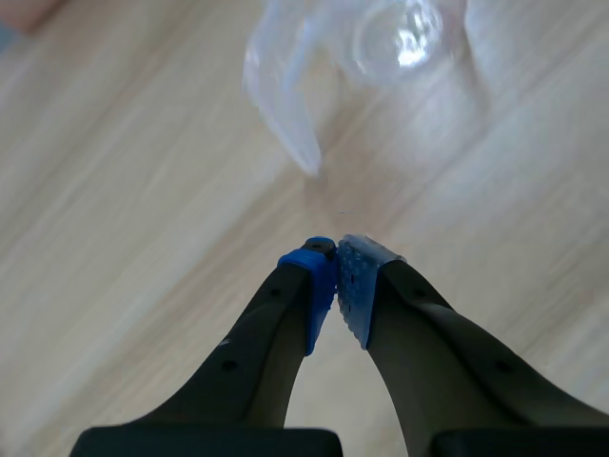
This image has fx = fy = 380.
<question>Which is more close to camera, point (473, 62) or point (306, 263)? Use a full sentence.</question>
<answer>When point (473, 62) and point (306, 263) are compared by distance to the camera, the closer is point (306, 263).</answer>
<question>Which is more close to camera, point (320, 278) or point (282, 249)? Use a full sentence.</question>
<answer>When point (320, 278) and point (282, 249) are compared by distance to the camera, the closer is point (320, 278).</answer>
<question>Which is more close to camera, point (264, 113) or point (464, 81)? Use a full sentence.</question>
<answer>When point (264, 113) and point (464, 81) are compared by distance to the camera, the closer is point (464, 81).</answer>
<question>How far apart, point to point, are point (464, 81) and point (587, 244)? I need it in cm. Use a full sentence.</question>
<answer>The Euclidean distance from point (464, 81) to point (587, 244) measures 10.3 cm.</answer>
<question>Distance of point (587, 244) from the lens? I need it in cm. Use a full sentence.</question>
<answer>Measured from the camera, point (587, 244) is 16.4 cm away.</answer>
